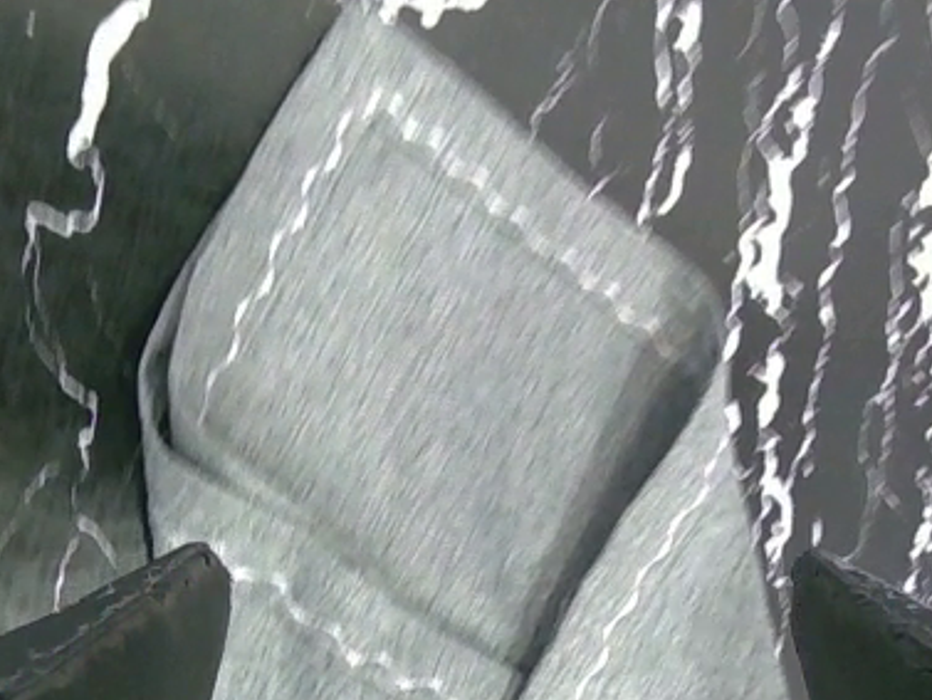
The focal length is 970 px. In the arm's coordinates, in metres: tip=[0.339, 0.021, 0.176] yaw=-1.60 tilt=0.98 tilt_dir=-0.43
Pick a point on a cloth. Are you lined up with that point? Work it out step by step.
Cloth: pixel (421, 369)
Where the gripper would land, going straight down: (258, 513)
Error right in the image ~ 0.055 m
Error up in the image ~ 0.045 m
Image right, in the arm's axes = (cos(yaw), sin(yaw)) = (cos(-1.60), sin(-1.60)) = (-0.029, -1.000)
Image up, in the arm's axes = (-sin(yaw), cos(yaw)) = (1.000, -0.029)
Move = error right * image right + error up * image up = 0.055 * (-0.029, -1.000) + 0.045 * (1.000, -0.029) = (0.043, -0.056) m
New position = tip + move = (0.339, 0.021) + (0.043, -0.056) = (0.382, -0.035) m
Length of the move = sqrt(0.043**2 + (-0.056)**2) = 0.071 m
Lined up (within 0.02 m)? 0.071 >= 0.02, so no
